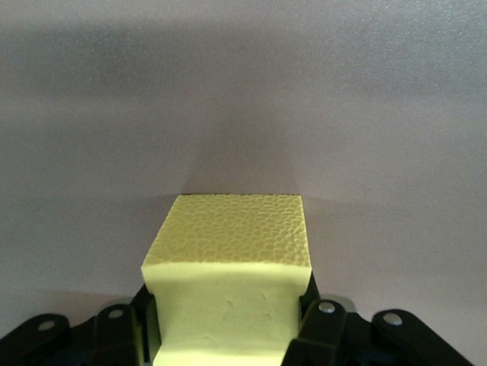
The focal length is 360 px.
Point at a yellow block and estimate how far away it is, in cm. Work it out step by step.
Location: (227, 269)
Opposite edges: (144, 280), (308, 280)
Size in the image = 308 - 144 = 164 px
Physical size: about 5.7 cm
Depth = focal length * physical size / size in the image = 360 * 5.7 / 164 = 12.5 cm
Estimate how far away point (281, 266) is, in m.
0.124
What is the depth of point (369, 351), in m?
0.102
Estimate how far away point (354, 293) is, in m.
0.190
